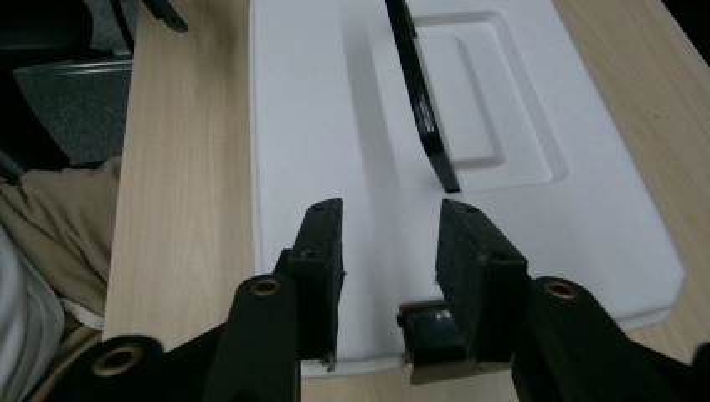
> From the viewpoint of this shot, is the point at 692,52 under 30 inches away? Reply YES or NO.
YES
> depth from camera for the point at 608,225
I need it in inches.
about 6.1 inches
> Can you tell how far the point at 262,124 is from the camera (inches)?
about 7.0 inches
